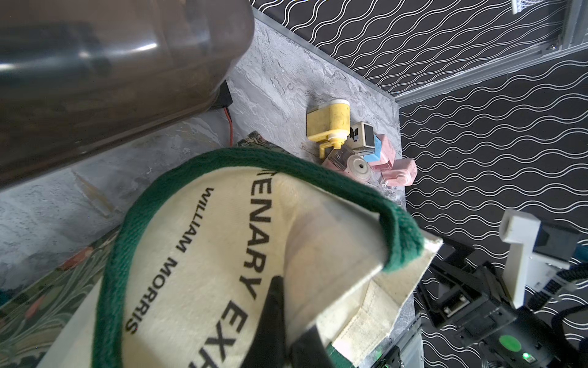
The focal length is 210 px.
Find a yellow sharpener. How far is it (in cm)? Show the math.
Position in the image: (327, 118)
Opposite edges: (306, 128), (349, 128)
Size in pixels = 349 - 306 = 43 px
True size ≈ 8.5 cm
Distance from the camera = focal length × true size / size in pixels = 210 × 8.5 / 43 = 41.5 cm
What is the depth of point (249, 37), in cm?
10.3
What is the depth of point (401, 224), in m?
0.077
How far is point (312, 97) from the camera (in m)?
0.451
